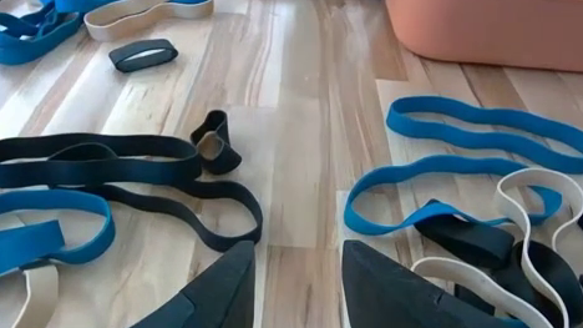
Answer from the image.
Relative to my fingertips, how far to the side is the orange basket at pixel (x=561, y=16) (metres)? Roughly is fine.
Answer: right 0.24 m
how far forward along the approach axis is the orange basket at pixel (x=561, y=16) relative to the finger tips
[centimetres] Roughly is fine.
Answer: 28 cm
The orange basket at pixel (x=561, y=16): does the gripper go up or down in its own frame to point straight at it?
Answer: up
